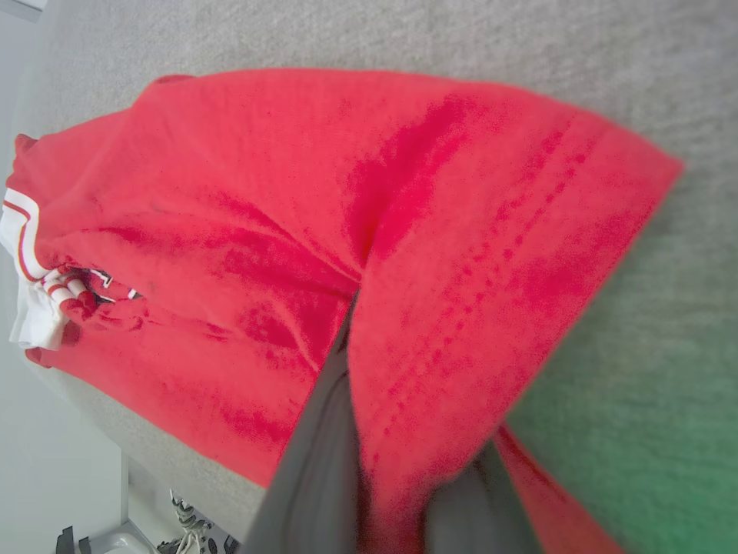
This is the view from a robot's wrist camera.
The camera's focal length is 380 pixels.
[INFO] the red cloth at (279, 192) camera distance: 10.9 centimeters
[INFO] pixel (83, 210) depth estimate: 21.1 centimeters
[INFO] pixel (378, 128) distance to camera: 8.7 centimeters
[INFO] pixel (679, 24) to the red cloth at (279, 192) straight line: 9.6 centimeters
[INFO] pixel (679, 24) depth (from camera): 6.0 centimeters
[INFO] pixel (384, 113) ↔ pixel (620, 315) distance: 6.6 centimeters
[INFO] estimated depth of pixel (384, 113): 8.6 centimeters
